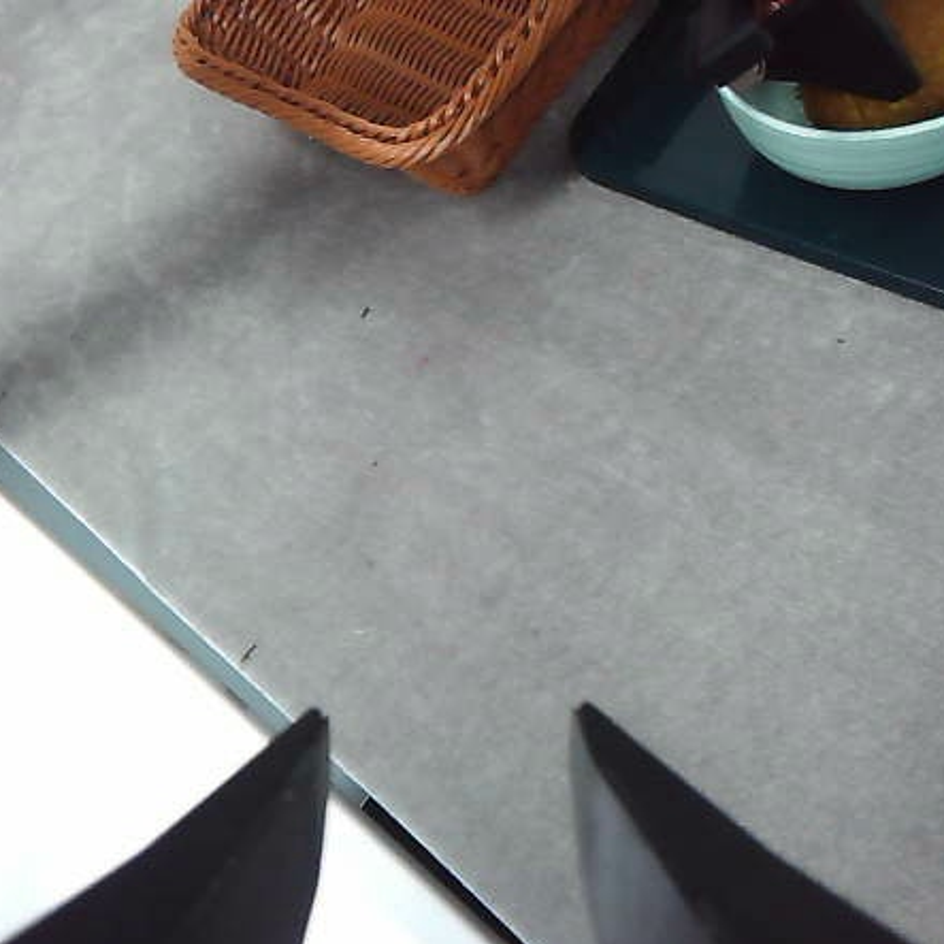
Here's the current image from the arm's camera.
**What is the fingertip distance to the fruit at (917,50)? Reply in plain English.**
It's 30.5 cm.

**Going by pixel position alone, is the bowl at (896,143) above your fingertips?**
Yes.

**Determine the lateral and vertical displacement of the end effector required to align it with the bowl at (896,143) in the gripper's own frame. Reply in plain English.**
Go 13.9 cm right and 6.9 cm up.

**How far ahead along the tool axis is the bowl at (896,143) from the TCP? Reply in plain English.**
About 21.4 cm, forward only.

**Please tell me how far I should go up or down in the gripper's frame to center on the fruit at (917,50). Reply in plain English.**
Move the gripper 9.8 cm up.

